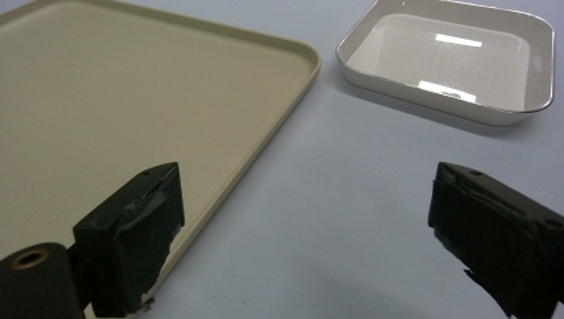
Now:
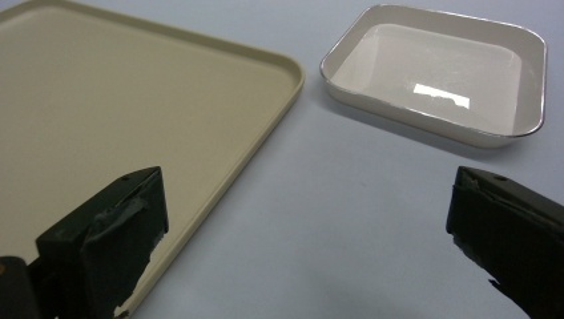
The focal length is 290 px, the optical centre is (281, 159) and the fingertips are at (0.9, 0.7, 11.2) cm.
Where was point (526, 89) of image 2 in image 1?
[536, 71]
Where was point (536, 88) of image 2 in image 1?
[545, 70]
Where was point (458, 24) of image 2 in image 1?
[467, 13]
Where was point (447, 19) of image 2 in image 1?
[456, 8]
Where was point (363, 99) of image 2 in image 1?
[379, 81]
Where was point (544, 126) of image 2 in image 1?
[555, 102]
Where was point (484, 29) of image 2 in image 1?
[493, 17]
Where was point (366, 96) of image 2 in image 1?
[382, 78]
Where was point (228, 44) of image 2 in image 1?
[245, 33]
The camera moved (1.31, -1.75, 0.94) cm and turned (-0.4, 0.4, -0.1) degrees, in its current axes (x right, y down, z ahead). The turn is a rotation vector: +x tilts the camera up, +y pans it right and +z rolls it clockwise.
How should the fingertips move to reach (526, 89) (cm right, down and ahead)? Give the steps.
Same point in image 1: (536, 71)
Lens distortion: small
With the camera's turn undone = (536, 71) rotated by (0.4, -0.4, 0.1) degrees = (533, 70)
Shift in y = 70 - 89 = -19 px
Pixels from centre = 70 - 159 = -89 px
Depth = (focal length * move down - pixels from centre * move ahead) / shift = (290 * (-1.75) - (-89) * 0.94) / (-19) = (-507.5 - (-83.66)) / (-19) = -423.84 / (-19) = 22.3 cm
Right of the camera ≈ 19.1 cm
Down from the camera ≈ -5.4 cm
From the fingertips = (right, down, depth) - fingertips = (19.1, -5.4, 22.3) - (0.9, 0.7, 11.2) = (18.2, -6.1, 11.1) cm
Between the fingers? no
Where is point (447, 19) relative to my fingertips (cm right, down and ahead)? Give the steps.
Same point in image 1: (456, 8)
Lens distortion: small
With the camera's turn undone = (456, 8) rotated by (0.4, -0.4, 0.1) degrees = (454, 6)
Shift in y = 6 - 19 = -13 px
Pixels from centre = 6 - 159 = -153 px
Depth = (focal length * move down - pixels from centre * move ahead) / shift = (290 * (-1.75) - (-153) * 0.94) / (-13) = (-507.5 - (-143.82)) / (-13) = -363.68 / (-13) = 28.0 cm
Right of the camera ≈ 16.2 cm
Down from the camera ≈ -13.7 cm
From the fingertips = (right, down, depth) - fingertips = (16.2, -13.7, 28.0) - (0.9, 0.7, 11.2) = (15.3, -14.4, 16.8) cm
Between the fingers? no
